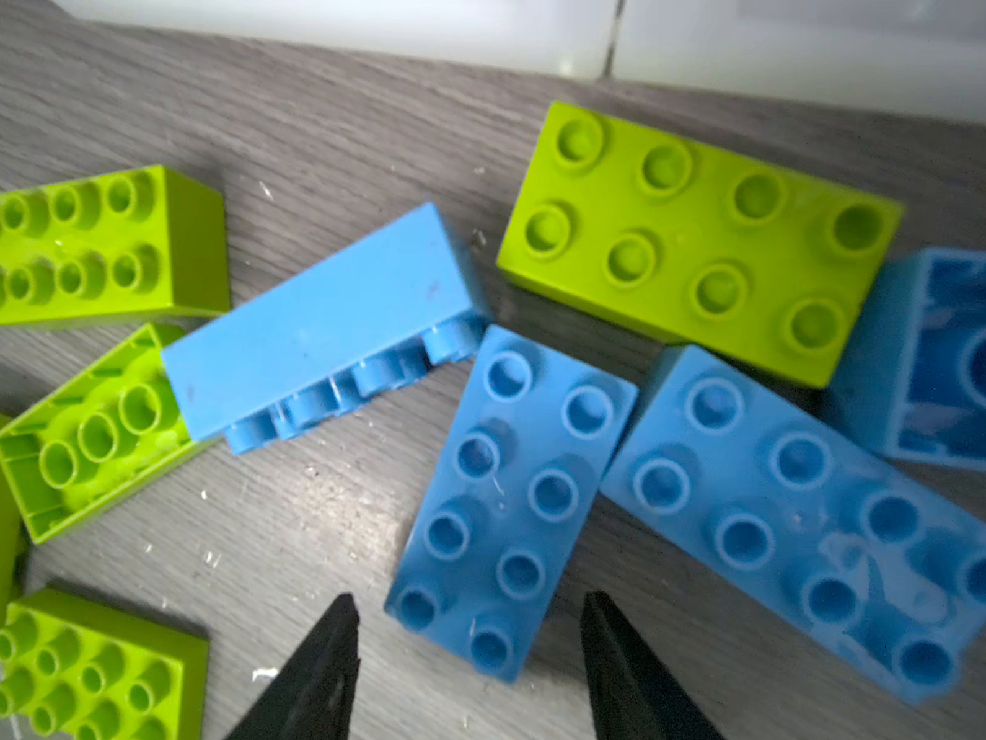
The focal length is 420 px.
**Question:** Poking the green brick near column 105, row 249 so it drifts toward the blue brick near column 848, row 549: right or left side, as the camera sees it?
**Answer:** Left.

**Question:** In a left-right flipped copy of this picture, which side would the blue lego near column 344, row 334 be on relative to the green brick near column 105, row 249, right or left?
**Answer:** Left.

**Question:** To tow the blue brick near column 848, row 549 over to the blue lego near column 344, row 334, which way should the robot drag it, left or right?
**Answer:** Left.

